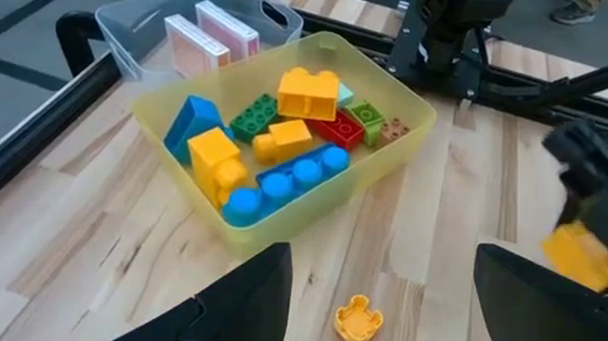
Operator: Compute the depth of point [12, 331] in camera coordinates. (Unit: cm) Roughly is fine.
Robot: 33
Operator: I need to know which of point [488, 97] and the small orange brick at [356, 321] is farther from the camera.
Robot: point [488, 97]
